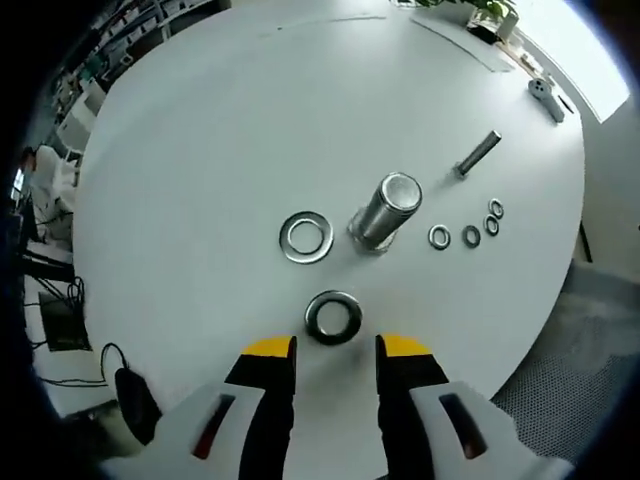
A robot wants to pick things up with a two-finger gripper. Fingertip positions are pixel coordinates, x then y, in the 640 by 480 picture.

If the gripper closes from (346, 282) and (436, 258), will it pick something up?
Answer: No

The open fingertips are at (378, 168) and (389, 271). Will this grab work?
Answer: Yes

